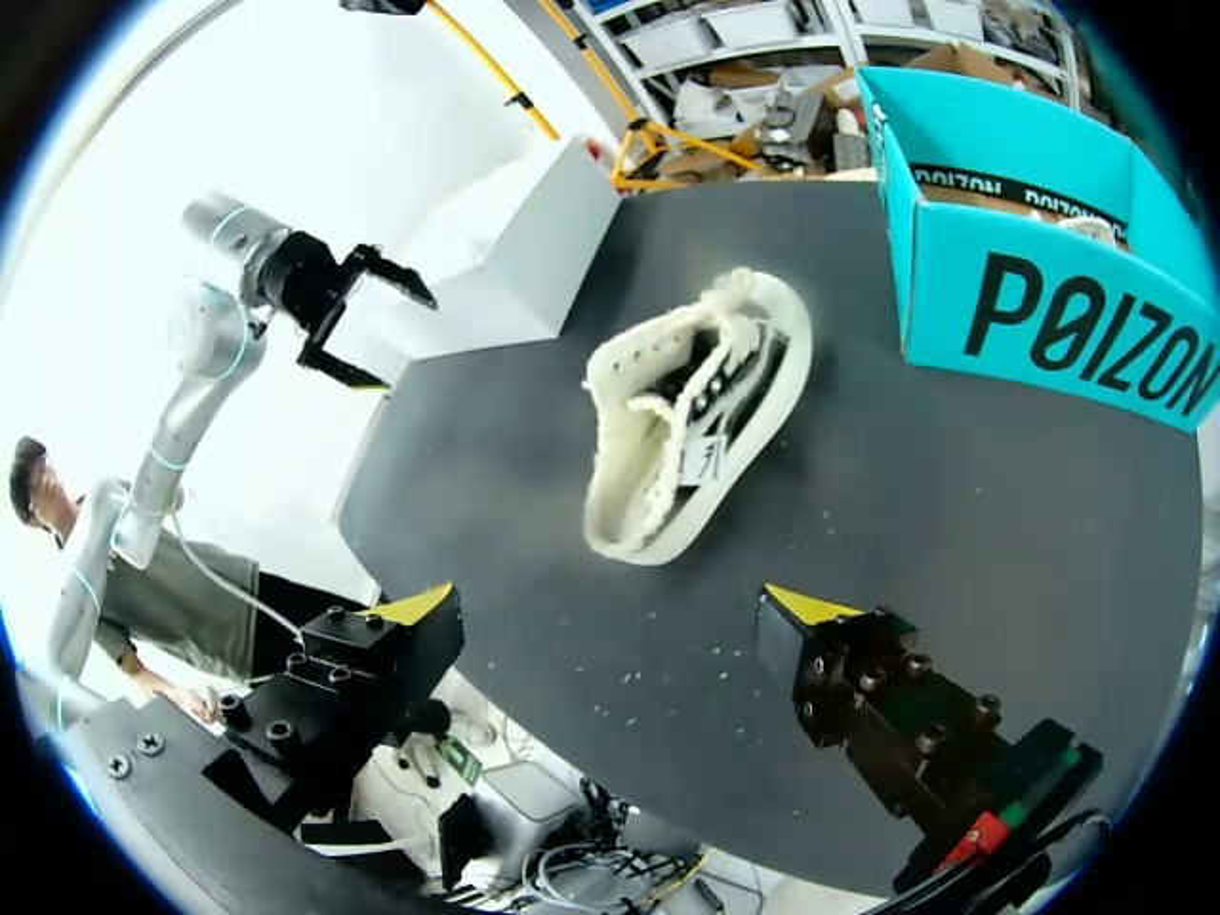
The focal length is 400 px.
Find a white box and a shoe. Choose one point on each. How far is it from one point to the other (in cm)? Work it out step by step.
White box: at (534, 241), depth ≈ 42.4 cm
Shoe: at (694, 429), depth ≈ 24.8 cm
Gap in the image plane ≈ 27.6 cm
Depth gap = 42.4 − 24.8 = 17.6 cm
Distance = √(gap in the image plane² + depth gap²) = √(27.6² + 17.6²) = 32.7 cm
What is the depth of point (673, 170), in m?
1.735
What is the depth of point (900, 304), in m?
0.246
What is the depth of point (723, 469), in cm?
27.5
